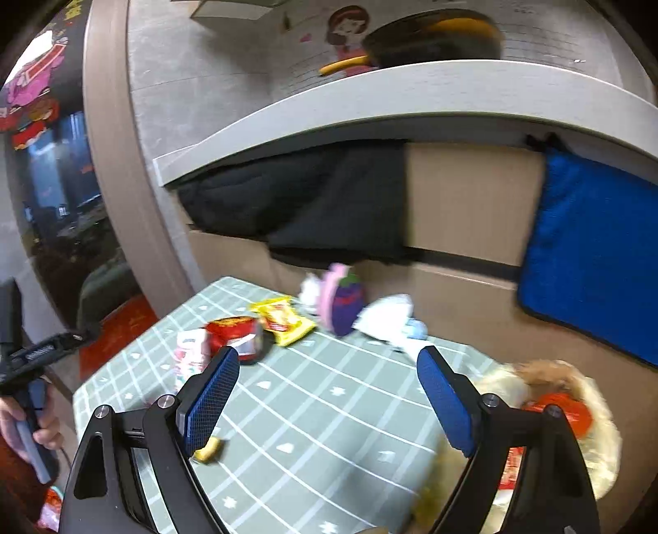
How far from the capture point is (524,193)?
7.10 inches

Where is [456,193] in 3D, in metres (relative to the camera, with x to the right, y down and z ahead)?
(0.134, -0.089, 0.230)

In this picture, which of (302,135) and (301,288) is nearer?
(302,135)

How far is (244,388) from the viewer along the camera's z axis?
319mm

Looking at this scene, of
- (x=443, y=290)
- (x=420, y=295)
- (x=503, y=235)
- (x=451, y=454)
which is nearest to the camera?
(x=451, y=454)

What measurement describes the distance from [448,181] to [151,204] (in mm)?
846

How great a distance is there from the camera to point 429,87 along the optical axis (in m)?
0.165

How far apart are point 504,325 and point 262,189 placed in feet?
1.340

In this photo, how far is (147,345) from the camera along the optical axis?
42.1 centimetres

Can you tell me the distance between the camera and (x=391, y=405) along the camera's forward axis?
265 mm

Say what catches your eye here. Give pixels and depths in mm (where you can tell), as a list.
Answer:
- trash bin (576, 410)
- pan (432, 37)
- red snack bag (234, 333): 360 mm
- black cloth (329, 205): 320 mm
- blue cloth (592, 255)
- mat (329, 431): 251 mm

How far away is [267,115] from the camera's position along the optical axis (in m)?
0.289

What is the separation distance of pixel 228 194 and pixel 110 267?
118.3 centimetres

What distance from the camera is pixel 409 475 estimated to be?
184 millimetres

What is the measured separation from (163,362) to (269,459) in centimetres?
28.9

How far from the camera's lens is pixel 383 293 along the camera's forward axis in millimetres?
368

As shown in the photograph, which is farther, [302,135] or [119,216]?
[119,216]

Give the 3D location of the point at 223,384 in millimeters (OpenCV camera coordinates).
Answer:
(-42, 43, 90)
